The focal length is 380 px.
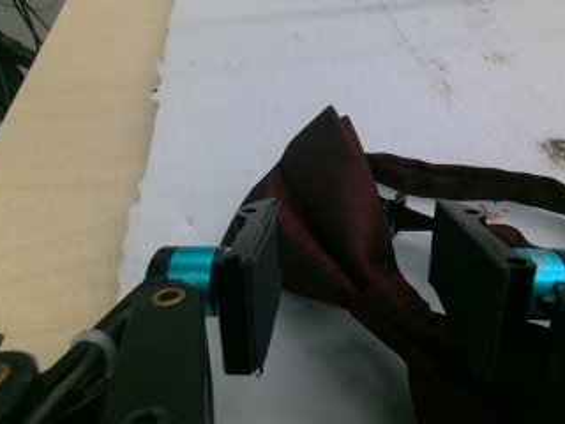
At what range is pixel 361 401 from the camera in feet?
0.306

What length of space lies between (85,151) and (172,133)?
0.050 metres

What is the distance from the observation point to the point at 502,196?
0.458ft

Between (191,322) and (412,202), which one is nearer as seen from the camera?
(191,322)

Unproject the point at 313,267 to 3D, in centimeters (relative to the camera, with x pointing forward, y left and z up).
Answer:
(10.3, -0.9, -1.5)

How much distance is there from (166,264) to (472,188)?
0.112 meters

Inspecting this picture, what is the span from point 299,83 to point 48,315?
0.148 metres

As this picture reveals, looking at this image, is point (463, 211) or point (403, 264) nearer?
point (463, 211)

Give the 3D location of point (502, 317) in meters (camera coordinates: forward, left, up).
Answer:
(0.068, -0.041, -0.020)

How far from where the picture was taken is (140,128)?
0.678 ft

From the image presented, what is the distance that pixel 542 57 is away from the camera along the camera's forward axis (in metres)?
0.194

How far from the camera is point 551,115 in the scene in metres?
0.166

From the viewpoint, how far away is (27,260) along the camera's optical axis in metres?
0.162

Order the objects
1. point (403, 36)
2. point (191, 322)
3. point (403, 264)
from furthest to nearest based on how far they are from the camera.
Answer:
1. point (403, 36)
2. point (403, 264)
3. point (191, 322)

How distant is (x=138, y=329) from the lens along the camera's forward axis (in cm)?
5.9

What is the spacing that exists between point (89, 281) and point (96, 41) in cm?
18.5

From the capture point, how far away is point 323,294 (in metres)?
0.102
